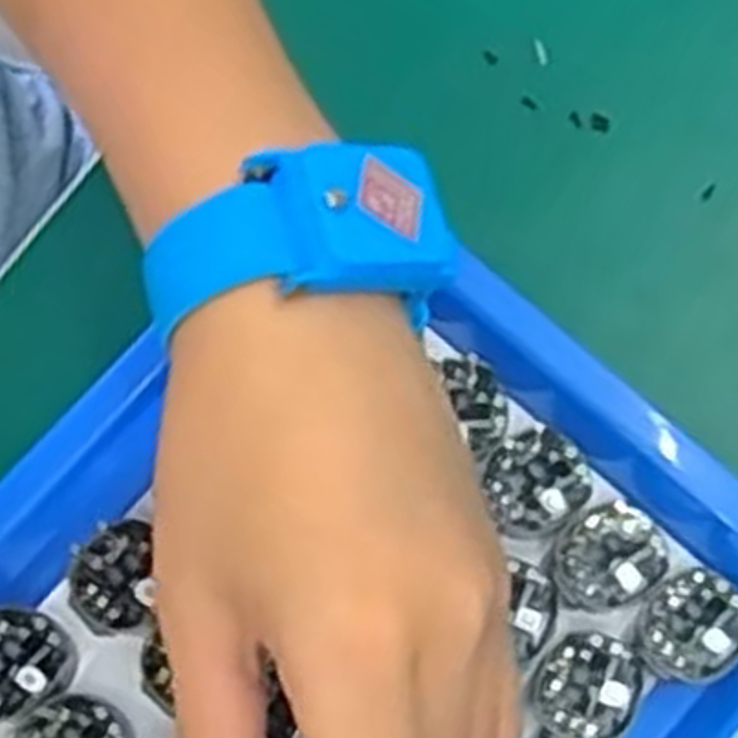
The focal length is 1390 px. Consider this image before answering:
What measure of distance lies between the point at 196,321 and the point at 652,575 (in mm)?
136

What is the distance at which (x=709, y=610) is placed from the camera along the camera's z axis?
1.085 ft

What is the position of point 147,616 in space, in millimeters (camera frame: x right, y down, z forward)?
(-54, 60, 338)

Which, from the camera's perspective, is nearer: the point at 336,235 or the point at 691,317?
the point at 336,235

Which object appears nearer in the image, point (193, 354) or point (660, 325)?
point (193, 354)

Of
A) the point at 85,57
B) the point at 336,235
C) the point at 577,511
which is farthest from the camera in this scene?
the point at 577,511

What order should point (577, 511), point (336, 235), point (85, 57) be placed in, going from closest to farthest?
point (336, 235)
point (85, 57)
point (577, 511)

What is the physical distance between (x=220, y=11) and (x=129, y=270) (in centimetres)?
10.8

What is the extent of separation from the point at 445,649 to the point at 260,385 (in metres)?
0.059

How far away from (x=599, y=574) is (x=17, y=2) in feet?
0.608

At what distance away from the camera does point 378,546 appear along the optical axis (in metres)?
0.238

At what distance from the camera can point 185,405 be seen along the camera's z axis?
0.266m

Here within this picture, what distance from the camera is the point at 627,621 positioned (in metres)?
0.332

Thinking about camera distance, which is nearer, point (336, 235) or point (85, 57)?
point (336, 235)

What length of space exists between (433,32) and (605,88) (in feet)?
0.161

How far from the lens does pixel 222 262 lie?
26.6 centimetres

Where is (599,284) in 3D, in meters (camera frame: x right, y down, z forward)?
(0.061, -0.022, 0.363)

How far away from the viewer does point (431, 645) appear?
0.767ft

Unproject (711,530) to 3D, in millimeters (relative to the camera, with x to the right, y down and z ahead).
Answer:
(83, 39, 330)

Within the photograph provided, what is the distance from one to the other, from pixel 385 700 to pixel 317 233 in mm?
86

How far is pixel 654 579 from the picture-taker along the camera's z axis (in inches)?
13.17

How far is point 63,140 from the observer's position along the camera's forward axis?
0.485 m

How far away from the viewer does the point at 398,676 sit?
229mm
